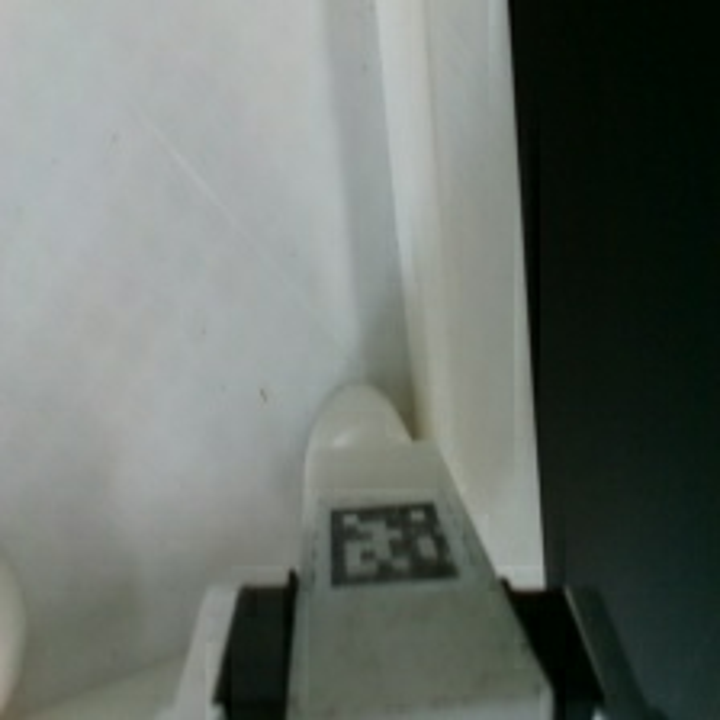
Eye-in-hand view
### Tell me the distance between pixel (110, 371) and pixel (361, 72). (in cm) Tell me briefly.
approx 8.6 cm

### Quick one: depth of pixel (207, 281) in cm? Tell me briefly.
14.6 cm from the camera.

### Of pixel (695, 580) and pixel (593, 62), which one is farther from the camera? Tell me briefly.
Probably pixel (695, 580).

### Please determine how far apart pixel (593, 62) and pixel (207, 220) are. (in cm) Tell me briefly.
~11.8 cm

### Pixel (638, 220) — depth in cm? Answer in a sentence.
It's roughly 16.1 cm from the lens.

